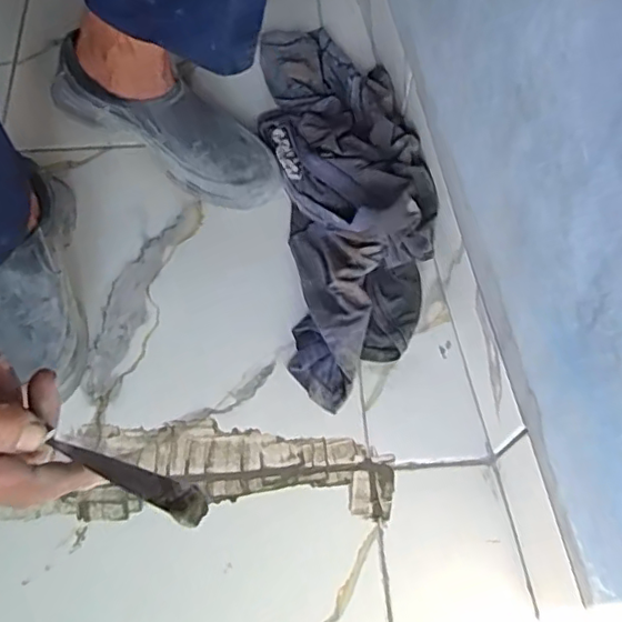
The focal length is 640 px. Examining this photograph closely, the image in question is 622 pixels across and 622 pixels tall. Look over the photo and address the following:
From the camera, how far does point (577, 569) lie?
0.458 m

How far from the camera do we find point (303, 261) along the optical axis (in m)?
0.682

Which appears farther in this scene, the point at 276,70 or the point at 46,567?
the point at 276,70

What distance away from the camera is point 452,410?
2.043 ft

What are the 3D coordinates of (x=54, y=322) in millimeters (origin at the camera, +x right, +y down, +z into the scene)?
(-243, 11, 609)

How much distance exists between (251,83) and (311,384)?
41.6cm

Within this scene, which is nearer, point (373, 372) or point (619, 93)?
point (619, 93)

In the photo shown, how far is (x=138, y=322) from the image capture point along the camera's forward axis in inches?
26.01

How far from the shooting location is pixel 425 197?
2.166ft

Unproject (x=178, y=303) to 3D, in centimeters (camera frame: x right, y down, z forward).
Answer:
(-14.0, -0.8, 67.8)

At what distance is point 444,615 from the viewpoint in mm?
540

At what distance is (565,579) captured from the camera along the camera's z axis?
534mm

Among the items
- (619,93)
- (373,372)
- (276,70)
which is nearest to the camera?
(619,93)

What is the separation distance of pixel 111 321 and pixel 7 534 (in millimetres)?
218

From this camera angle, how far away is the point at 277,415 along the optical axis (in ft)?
2.028

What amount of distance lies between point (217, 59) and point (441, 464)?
42.8cm

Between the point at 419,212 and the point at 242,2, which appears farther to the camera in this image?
the point at 419,212

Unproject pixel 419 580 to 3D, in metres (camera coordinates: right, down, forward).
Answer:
(0.093, 0.230, 0.551)

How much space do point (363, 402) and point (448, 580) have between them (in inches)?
6.76

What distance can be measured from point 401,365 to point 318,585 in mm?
219

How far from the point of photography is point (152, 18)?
577mm

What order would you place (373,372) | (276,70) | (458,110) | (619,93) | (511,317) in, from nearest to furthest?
(619,93)
(511,317)
(458,110)
(373,372)
(276,70)

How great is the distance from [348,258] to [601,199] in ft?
1.029
